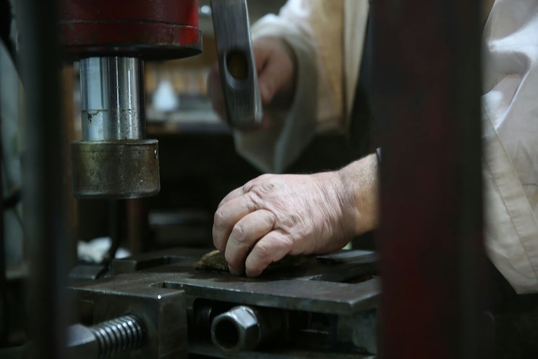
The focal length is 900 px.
Measured across, the hex nut at (236, 330) comes to 48 millimetres.
